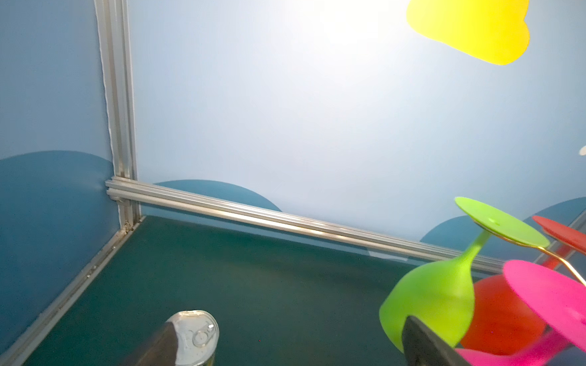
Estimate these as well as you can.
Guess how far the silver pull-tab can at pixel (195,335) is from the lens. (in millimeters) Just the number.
278

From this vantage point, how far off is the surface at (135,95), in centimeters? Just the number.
43.6

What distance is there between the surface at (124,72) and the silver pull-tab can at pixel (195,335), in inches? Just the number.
17.0

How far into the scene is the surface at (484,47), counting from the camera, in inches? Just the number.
17.7

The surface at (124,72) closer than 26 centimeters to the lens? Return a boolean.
False

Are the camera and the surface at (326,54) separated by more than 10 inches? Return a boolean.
True

